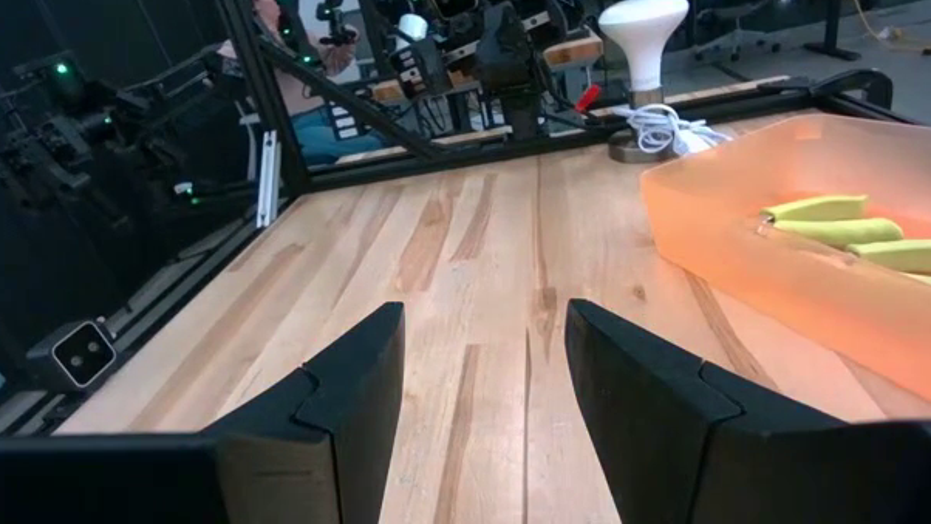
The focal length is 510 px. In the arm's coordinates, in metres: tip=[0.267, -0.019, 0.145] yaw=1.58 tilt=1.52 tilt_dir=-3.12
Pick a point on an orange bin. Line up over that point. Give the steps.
Orange bin: pixel (857, 306)
Spot straight below the gripper: below the image
Offset right in the image ≈ 0.177 m
Offset up in the image ≈ 0.129 m
Image right, in the arm's axes = (cos(yaw), sin(yaw)) = (cos(1.58), sin(1.58)) = (-0.009, 1.000)
Image up, in the arm's axes = (-sin(yaw), cos(yaw)) = (-1.000, -0.009)
Move = offset right · image right + offset up · image up = 0.177 · (-0.009, 1.000) + 0.129 · (-1.000, -0.009) = (-0.131, 0.176) m
Goal = tip + move = (0.267, -0.019) + (-0.131, 0.176) = (0.136, 0.157) m
Distance to move = √((-0.131)² + 0.176²) = 0.219 m
Lined up before moving (within 0.02 m)? 0.219 ≥ 0.02, so no
